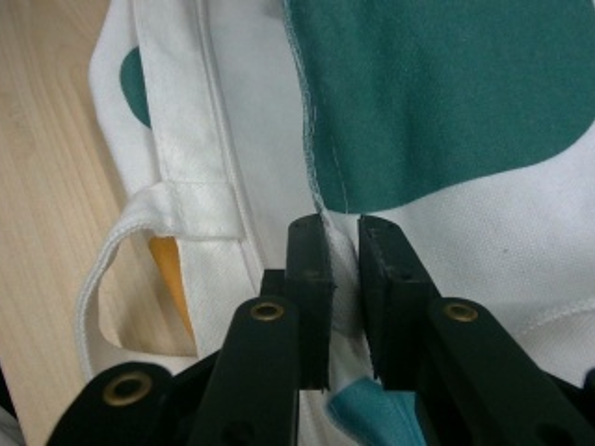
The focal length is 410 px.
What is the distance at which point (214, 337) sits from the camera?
0.409 ft

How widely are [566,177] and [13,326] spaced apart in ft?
0.643

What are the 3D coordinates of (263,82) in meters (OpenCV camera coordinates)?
(-0.014, -0.059, 0.170)

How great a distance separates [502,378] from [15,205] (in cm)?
19.2

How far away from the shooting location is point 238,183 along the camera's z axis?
159 mm

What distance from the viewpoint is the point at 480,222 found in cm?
10.5

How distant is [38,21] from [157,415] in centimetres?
22.4

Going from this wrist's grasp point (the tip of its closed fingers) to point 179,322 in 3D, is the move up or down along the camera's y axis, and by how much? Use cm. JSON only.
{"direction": "down", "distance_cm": 3.3}

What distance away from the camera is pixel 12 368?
15.4cm

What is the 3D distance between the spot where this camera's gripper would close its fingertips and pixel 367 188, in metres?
0.029

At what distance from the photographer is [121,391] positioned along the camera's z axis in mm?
57

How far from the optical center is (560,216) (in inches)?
3.93

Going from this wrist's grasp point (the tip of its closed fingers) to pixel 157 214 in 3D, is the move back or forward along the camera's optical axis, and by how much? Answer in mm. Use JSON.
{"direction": "forward", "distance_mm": 24}

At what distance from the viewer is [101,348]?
0.151 metres

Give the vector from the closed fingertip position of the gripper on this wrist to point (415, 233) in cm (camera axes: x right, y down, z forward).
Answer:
(2.3, -0.3, 0.5)

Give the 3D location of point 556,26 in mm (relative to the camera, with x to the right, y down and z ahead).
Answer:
(90, -68, 137)

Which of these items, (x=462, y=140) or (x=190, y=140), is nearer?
(x=462, y=140)

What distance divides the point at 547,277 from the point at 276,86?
12.2cm

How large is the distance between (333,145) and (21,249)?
13.4 cm

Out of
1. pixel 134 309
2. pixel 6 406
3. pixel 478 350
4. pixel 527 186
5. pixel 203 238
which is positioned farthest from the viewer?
pixel 6 406

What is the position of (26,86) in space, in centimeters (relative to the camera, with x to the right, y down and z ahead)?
(-12.7, -6.4, 19.1)

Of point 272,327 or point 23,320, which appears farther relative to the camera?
point 23,320

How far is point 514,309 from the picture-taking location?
96 millimetres

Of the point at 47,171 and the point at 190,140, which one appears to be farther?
the point at 47,171

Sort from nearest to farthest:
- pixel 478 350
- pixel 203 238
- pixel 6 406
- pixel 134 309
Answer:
pixel 478 350 < pixel 203 238 < pixel 134 309 < pixel 6 406

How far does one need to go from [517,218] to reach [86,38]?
208 millimetres

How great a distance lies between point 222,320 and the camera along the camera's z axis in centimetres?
13.3
